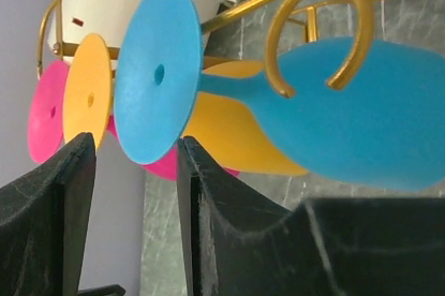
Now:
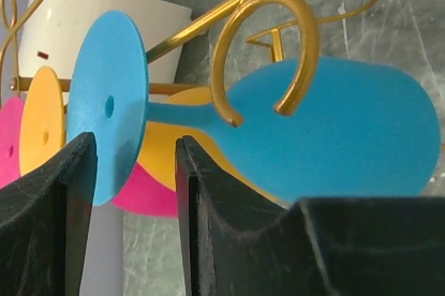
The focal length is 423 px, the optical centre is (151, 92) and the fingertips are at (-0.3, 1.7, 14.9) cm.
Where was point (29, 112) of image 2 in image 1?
[74, 76]
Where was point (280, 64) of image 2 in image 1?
[331, 42]
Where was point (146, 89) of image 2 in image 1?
[200, 60]
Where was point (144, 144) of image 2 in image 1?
[194, 112]
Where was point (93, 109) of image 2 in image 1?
[142, 77]
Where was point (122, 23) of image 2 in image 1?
out of view
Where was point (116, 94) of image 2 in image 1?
[167, 64]
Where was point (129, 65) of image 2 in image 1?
[182, 37]
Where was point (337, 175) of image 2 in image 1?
[370, 152]
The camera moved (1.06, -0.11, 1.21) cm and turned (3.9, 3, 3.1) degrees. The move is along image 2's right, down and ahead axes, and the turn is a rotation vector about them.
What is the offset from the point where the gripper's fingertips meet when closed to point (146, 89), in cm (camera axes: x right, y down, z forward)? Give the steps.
Match in image 1: (200, 60)
Lens distortion: small
Without the rotation = (200, 60) rotated by (-3.9, -3, -3.1) degrees = (177, 87)
Disparity in x = 177 - 146 = 31 px
Pixels from centre = 177 - 151 = 26 px
Depth = (focal length * move right - pixels from centre * move ahead) / disparity = (423 * 1.06 - 26 * 1.21) / 31 = (448.38 - 31.46) / 31 = 416.92 / 31 = 13.4 cm
Right of the camera = (x - centre x) * depth / focal length = (146 - 151) * 13.4 / 423 = -0.2 cm
Down from the camera = (y - centre y) * depth / focal length = (89 - 92) * 13.4 / 423 = -0.1 cm
From the fingertips = (right, down, depth) - fingertips = (-0.2, -0.1, 13.4) - (-0.3, 1.7, 14.9) = (0.1, -1.8, -1.5) cm
If I closed now, would that point be between the fingertips? no
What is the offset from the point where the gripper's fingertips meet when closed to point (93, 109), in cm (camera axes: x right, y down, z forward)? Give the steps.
Match in image 1: (142, 77)
Lens distortion: small
Without the rotation = (142, 77) rotated by (-3.9, -3, -3.1) degrees = (120, 107)
Disparity in x = 120 - 93 = 27 px
Pixels from centre = 120 - 151 = -31 px
Depth = (focal length * move right - pixels from centre * move ahead) / disparity = (423 * 1.06 - (-31) * 1.21) / 27 = (448.38 - (-37.51)) / 27 = 485.89 / 27 = 18.0 cm
Right of the camera = (x - centre x) * depth / focal length = (93 - 151) * 18.0 / 423 = -2.5 cm
Down from the camera = (y - centre y) * depth / focal length = (109 - 92) * 18.0 / 423 = 0.7 cm
From the fingertips = (right, down, depth) - fingertips = (-2.5, 0.7, 18.0) - (-0.3, 1.7, 14.9) = (-2.2, -1.0, 3.1) cm
If I closed now, would that point be between the fingertips? no
